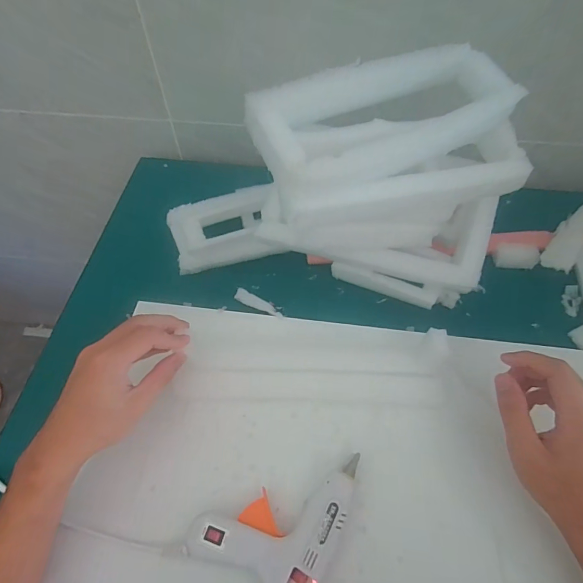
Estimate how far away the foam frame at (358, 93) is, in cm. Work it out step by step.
Endpoints: (255, 146), (525, 89)
True size ≈ 25.3 cm
Apparent size = √((525 − 255)² + (146 − 89)²) = 276 px
Focal length ≈ 380 px
Distance = focal length × true size / apparent size = 380 × 25.3 / 276 = 34.8 cm
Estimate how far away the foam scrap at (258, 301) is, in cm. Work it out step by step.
Endpoints: (236, 292), (283, 317)
True size ≈ 6.4 cm
Apparent size = √((283 − 236)² + (317 − 292)²) = 53 px
Distance = focal length × true size / apparent size = 380 × 6.4 / 53 = 45.9 cm
